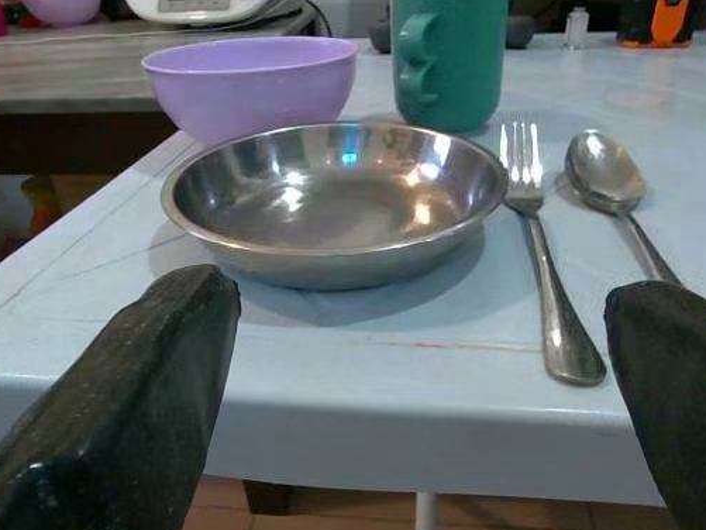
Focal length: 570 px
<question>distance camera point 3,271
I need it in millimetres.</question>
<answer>Approx. 268 millimetres.</answer>
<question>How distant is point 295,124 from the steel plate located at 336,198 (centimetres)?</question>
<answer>Approx. 6.8 centimetres.</answer>
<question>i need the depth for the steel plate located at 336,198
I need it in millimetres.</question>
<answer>Approx. 309 millimetres.</answer>
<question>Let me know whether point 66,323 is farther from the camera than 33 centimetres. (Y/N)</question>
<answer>N.</answer>
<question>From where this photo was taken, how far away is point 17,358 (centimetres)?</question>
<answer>Approx. 21.0 centimetres.</answer>
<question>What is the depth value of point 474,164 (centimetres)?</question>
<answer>Approx. 29.5 centimetres.</answer>
